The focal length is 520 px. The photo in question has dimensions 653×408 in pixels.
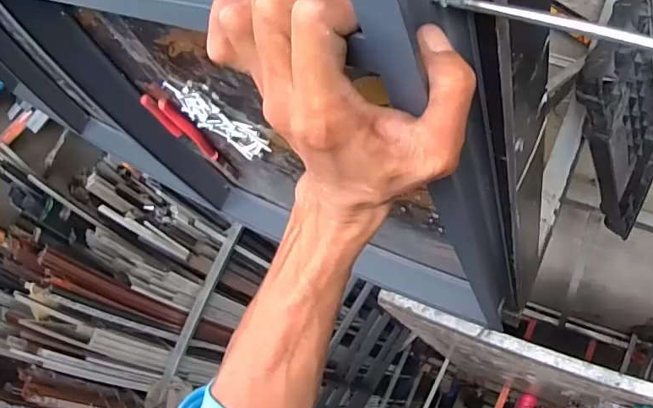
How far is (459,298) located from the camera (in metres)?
0.698

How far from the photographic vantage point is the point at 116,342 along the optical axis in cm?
190.4

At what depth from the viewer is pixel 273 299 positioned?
0.935 feet

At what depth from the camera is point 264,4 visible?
0.181 metres

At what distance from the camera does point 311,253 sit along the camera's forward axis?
0.878 feet

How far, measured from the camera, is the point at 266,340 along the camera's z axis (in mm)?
291

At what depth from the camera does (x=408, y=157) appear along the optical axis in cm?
20.4

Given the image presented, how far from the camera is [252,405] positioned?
0.999ft
